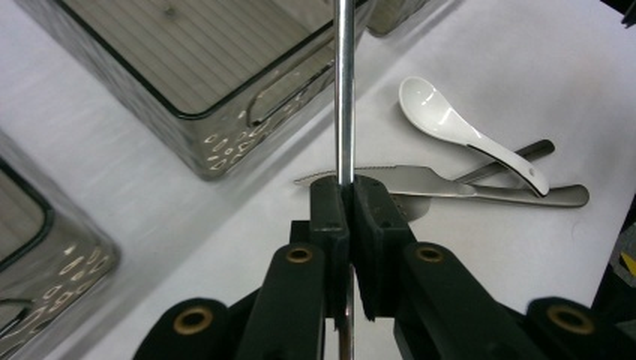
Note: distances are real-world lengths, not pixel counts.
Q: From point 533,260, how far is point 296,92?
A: approx. 0.203 m
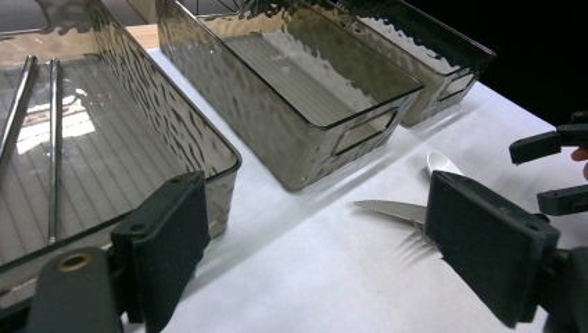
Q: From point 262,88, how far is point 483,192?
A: approx. 0.179 m
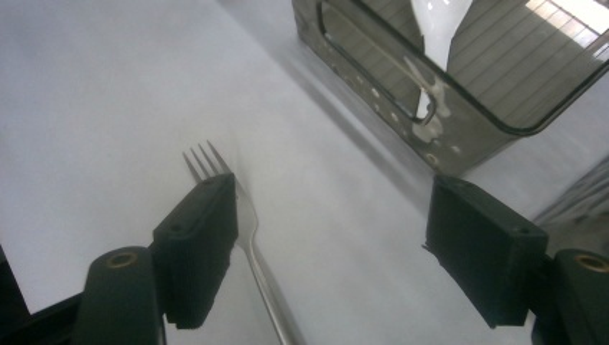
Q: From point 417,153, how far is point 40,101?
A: approx. 0.272 m
